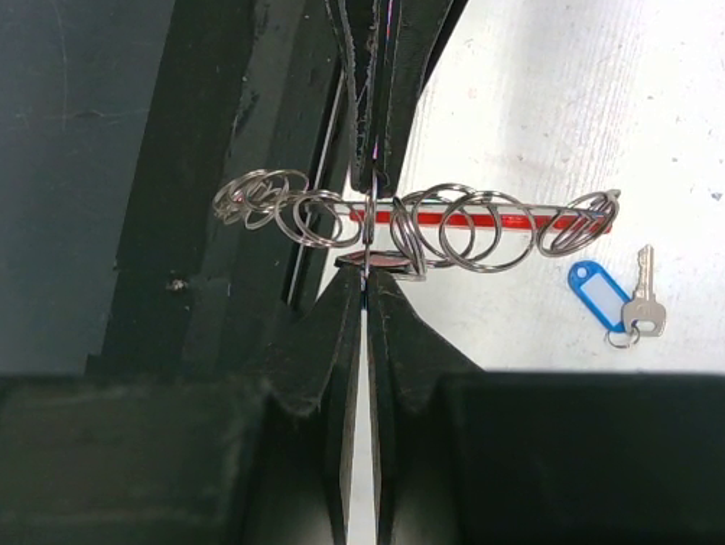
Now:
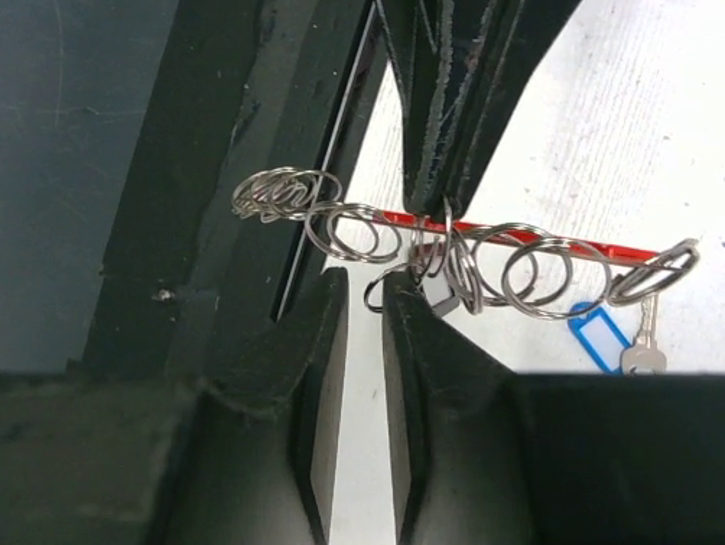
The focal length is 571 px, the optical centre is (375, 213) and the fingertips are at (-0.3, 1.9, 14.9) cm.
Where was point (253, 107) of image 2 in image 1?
[252, 98]
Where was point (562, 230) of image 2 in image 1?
[557, 194]
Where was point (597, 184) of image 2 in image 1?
[587, 147]
